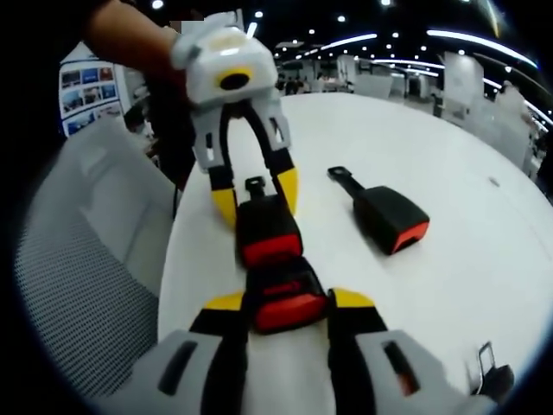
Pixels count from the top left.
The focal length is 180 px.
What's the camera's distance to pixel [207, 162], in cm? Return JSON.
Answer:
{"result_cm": 16}
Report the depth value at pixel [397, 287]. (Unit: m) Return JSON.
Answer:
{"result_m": 0.12}
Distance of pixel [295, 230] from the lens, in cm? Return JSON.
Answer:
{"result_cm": 14}
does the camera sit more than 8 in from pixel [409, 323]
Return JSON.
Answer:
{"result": false}
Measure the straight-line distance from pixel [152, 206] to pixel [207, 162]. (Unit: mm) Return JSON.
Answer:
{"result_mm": 124}
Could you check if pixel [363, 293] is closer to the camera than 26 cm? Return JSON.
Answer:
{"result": true}
